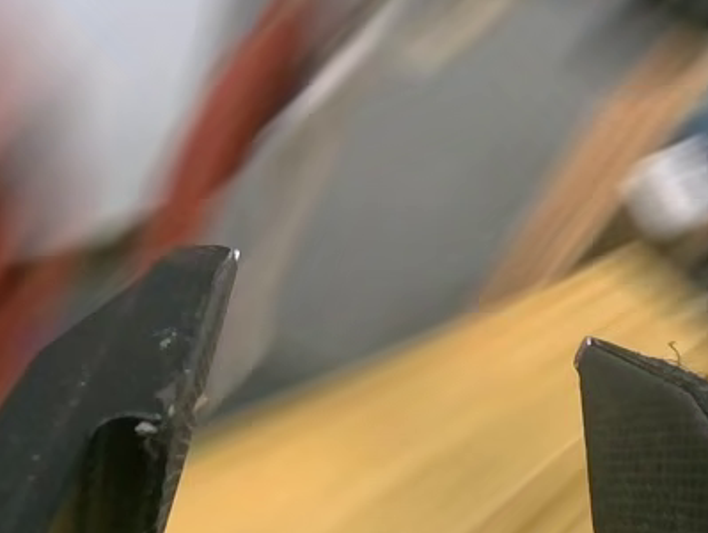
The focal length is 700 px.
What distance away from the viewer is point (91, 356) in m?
0.066

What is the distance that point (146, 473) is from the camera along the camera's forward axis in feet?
0.200

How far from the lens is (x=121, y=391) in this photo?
6.2 centimetres

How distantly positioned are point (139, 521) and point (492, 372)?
317mm

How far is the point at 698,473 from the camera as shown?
2.75 inches

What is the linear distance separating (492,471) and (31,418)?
28.2cm

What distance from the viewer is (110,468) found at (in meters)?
0.061

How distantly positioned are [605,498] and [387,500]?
0.223 metres

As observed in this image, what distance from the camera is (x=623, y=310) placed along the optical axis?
46.6cm

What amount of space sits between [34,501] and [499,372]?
331 millimetres

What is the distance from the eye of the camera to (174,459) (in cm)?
6.4

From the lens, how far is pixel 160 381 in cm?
6.3

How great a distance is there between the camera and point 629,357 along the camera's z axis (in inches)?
3.60

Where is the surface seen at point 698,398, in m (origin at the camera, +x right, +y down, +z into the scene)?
(0.038, 0.015, 0.076)

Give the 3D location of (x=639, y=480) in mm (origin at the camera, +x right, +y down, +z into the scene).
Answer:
(33, 25, 80)

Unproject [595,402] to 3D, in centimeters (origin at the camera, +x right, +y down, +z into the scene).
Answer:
(3.3, 1.9, 9.5)
